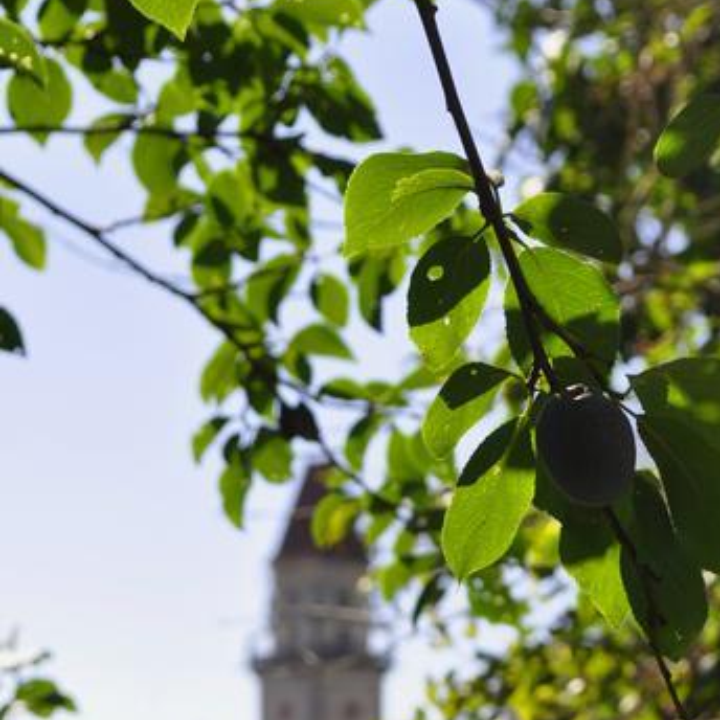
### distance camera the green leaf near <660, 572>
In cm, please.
Somewhere near 74.8 cm.

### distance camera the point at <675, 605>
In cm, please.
Somewhere near 74.8 cm.

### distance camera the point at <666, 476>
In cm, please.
Somewhere near 74.2 cm.

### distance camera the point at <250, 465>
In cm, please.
Somewhere near 99.5 cm.

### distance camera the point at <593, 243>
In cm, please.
Somewhere near 74.9 cm.

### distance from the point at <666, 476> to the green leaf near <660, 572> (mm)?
Roughly 25 mm in a straight line.

